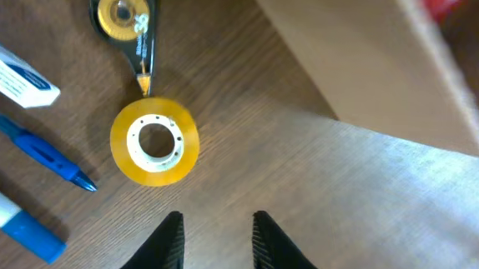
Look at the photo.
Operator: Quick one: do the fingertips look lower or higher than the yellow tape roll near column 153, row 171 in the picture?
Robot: Lower.
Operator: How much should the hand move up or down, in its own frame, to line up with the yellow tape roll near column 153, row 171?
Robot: 2.6 cm down.
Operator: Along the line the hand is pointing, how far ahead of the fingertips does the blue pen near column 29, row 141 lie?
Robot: About 7.2 cm.
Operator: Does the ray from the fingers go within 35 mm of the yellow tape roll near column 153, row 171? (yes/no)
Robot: No.
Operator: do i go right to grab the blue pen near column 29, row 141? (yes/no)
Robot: No.
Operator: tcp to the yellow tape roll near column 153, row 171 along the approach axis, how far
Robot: About 7.0 cm.
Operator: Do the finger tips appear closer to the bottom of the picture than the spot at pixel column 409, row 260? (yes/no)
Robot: No.
